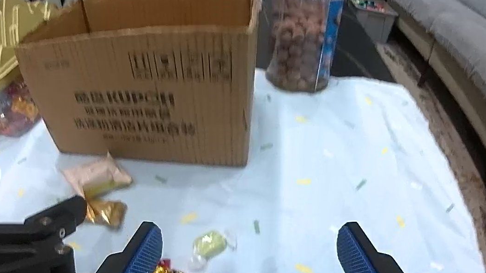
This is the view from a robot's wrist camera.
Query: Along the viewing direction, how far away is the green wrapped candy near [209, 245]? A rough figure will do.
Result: 22 centimeters
